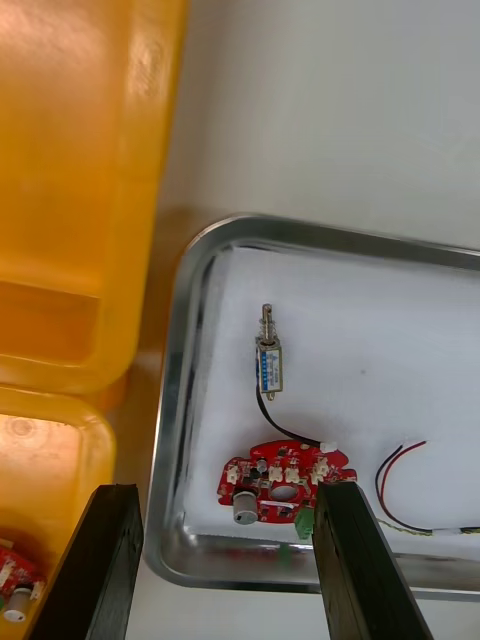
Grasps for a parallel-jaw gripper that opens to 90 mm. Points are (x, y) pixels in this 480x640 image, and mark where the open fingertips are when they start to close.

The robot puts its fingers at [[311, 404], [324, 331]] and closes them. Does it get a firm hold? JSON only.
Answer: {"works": false, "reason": "misses"}

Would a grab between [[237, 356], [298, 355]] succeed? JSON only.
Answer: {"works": true}

